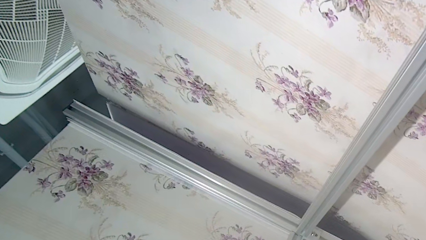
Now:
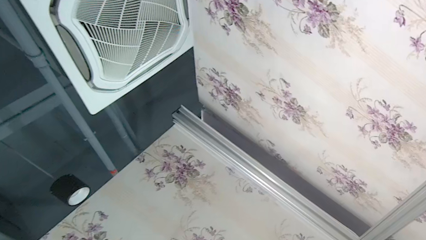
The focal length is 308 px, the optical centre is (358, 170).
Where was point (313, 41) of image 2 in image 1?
[196, 4]
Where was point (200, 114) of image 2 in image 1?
[104, 108]
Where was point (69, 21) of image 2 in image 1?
out of view
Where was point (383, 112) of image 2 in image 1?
[293, 80]
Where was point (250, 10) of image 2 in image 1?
out of view
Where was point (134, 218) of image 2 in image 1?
[28, 238]
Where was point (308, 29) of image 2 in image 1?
out of view
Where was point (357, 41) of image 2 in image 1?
out of view
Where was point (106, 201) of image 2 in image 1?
out of view
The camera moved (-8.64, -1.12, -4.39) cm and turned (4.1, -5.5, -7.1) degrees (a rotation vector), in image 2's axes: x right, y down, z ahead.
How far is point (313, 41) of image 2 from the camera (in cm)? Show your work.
Same point in image 1: (196, 4)
Lens distortion: small, but non-square pixels can throw off triangulation
Depth ≈ 52.2 cm
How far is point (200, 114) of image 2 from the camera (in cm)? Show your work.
Same point in image 1: (104, 108)
Lens distortion: small
Corrected for the turn = (104, 108) rotated by (-4.1, 5.5, 7.1) degrees = (160, 107)
Parallax in x = 160 - 200 = -40 px
Pixels from centre = 160 - 358 = -198 px
Depth = (focal length * move right - pixels from centre * move ahead) / parallax = (308 * (-8.64) - (-198) * (-4.39)) / (-40) = (-2661.12 - 869.22) / (-40) = -3530.34 / (-40) = 88.3 cm
